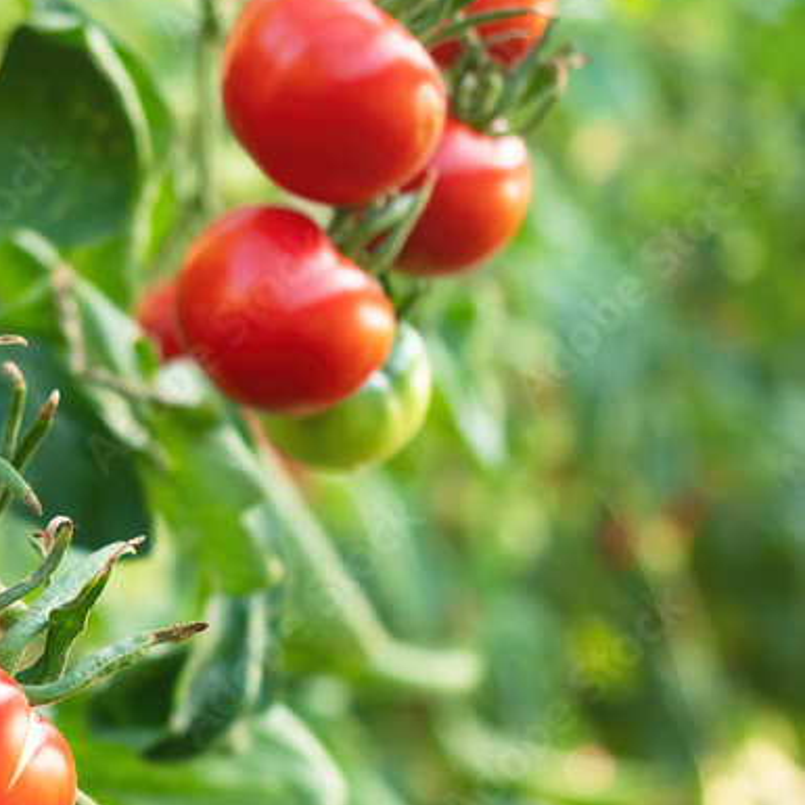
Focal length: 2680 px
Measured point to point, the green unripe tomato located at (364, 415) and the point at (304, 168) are 46 mm apart.
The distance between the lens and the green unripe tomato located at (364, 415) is 468 mm.
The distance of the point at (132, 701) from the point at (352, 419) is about 67 mm.
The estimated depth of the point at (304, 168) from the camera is 446 mm.
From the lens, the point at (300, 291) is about 443 mm away.
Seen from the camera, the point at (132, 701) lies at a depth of 493 mm.
